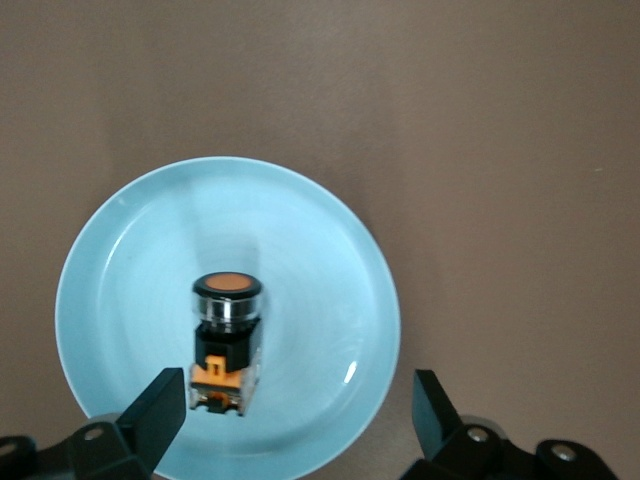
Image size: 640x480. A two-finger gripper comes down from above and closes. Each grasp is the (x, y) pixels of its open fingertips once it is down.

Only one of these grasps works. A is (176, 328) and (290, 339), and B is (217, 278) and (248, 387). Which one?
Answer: A

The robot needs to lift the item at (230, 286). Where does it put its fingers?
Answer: [[182, 337], [280, 343]]

